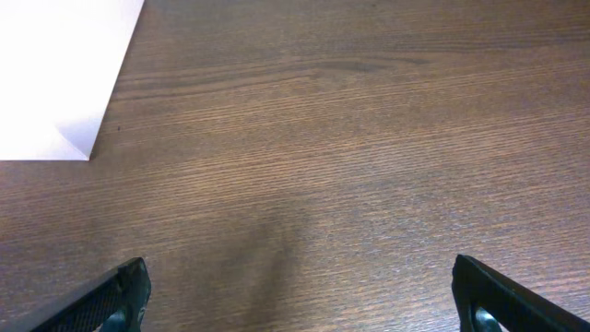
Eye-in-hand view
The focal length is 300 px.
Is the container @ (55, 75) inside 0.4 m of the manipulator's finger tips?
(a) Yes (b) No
(a) Yes

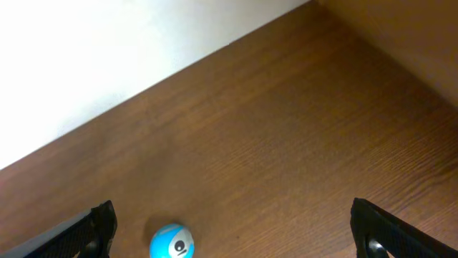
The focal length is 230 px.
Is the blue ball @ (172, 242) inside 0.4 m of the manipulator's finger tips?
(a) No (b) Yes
(b) Yes

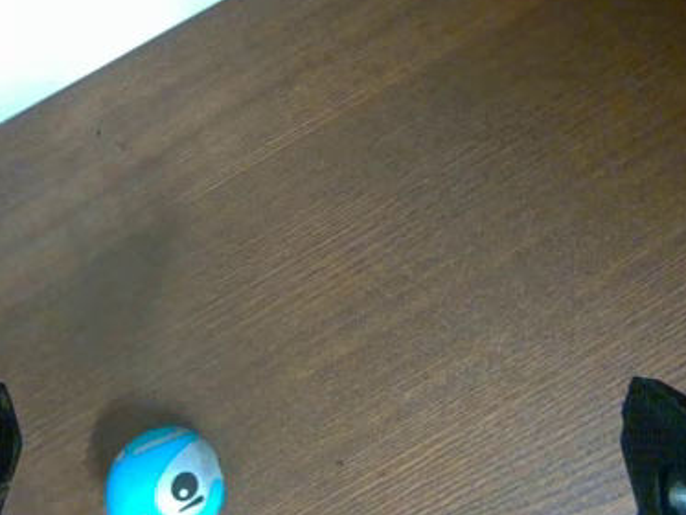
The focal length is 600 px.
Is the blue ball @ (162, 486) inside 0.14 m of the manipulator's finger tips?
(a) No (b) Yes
(a) No

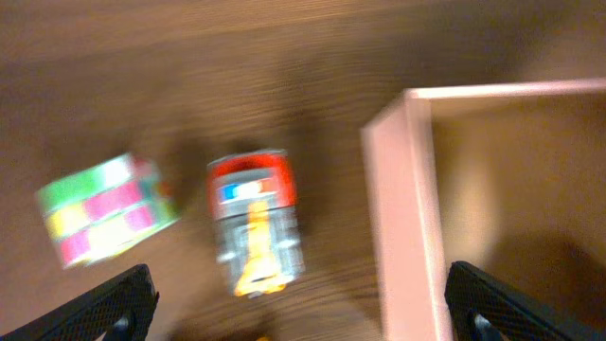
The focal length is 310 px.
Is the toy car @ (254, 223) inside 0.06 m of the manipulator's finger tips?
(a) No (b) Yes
(a) No

